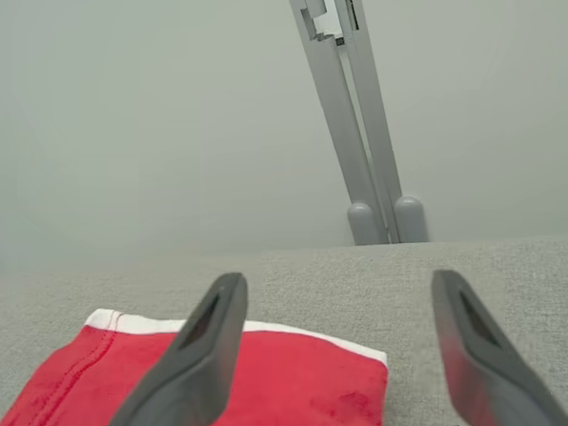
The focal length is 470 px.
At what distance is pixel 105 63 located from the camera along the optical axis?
698 millimetres

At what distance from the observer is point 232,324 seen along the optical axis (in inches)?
3.68

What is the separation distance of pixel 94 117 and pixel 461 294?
759 mm

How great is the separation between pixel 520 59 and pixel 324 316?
39.3 cm

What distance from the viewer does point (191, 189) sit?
0.775 metres

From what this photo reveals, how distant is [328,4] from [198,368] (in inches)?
21.51

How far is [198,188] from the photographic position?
769 mm

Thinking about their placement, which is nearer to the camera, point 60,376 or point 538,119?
point 60,376

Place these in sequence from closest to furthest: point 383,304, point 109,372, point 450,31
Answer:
point 109,372, point 383,304, point 450,31

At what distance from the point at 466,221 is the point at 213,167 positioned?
0.383 meters

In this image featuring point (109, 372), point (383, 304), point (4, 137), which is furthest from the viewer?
point (4, 137)

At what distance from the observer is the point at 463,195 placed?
61.9cm

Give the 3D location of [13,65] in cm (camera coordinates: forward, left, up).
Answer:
(75.6, 40.7, 22.3)

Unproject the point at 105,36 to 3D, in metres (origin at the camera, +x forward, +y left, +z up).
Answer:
(0.675, 0.241, 0.239)

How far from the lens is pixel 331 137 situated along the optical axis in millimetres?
642

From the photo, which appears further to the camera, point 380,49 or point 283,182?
point 283,182

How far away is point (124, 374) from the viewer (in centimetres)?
22.9

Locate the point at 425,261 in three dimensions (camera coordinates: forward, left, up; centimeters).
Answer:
(32.5, -10.1, -3.5)

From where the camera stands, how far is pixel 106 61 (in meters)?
0.696

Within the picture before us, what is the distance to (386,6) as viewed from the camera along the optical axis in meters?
0.529

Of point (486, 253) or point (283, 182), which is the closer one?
point (486, 253)

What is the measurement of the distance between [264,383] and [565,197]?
528 mm

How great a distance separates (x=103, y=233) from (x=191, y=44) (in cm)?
43.1
